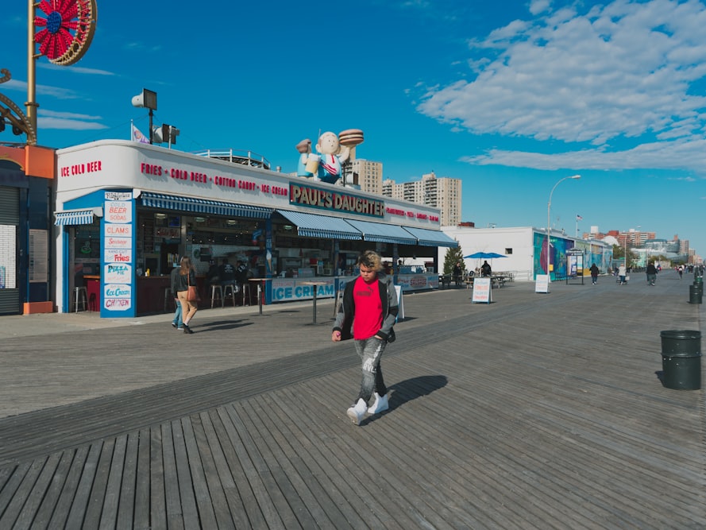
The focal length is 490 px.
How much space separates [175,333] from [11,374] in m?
4.30

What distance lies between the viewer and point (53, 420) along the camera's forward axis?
203 inches

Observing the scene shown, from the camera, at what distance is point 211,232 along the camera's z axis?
17.9 metres

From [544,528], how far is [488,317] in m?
12.3

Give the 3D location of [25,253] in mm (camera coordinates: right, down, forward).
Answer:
(-9843, -357, 14843)

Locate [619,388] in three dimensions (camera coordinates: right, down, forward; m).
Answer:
(3.64, 1.69, 6.77)

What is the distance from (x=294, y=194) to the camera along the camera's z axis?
20.5 metres

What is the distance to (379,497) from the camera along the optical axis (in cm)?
361

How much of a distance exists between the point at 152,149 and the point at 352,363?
33.9 ft

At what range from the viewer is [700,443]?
15.6ft

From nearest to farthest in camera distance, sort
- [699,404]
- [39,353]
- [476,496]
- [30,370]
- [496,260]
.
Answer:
[476,496] → [699,404] → [30,370] → [39,353] → [496,260]

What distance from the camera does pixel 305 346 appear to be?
9.84 m

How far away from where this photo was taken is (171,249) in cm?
1673

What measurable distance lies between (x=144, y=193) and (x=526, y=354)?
1125 centimetres

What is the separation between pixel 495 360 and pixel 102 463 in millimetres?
6473

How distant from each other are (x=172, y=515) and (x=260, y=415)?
2.09m

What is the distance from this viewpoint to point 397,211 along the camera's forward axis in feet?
93.5

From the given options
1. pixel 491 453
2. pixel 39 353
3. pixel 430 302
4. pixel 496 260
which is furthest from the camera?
pixel 496 260

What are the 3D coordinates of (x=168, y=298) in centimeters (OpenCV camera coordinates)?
(-582, 105, 1563)

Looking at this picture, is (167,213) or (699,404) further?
(167,213)

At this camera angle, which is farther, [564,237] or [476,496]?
[564,237]

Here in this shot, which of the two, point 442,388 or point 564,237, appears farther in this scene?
point 564,237

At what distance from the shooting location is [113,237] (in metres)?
14.2
